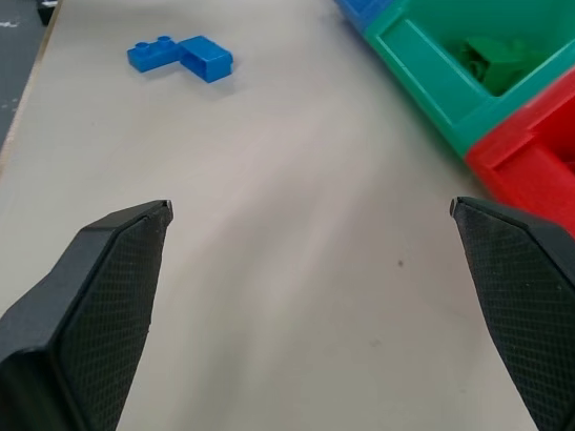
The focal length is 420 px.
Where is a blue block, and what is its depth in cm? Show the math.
Position in the image: (206, 58)
Opposite edges: (179, 43), (230, 74)
Apparent size = sqrt((230 - 179)^2 + (74 - 43)^2) = 60 px
Real size ≈ 3.9 cm
Depth = focal length * real size / apparent size = 420 * 3.9 / 60 = 27.3 cm
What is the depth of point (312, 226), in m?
0.19
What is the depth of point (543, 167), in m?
0.17
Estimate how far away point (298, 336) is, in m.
0.15
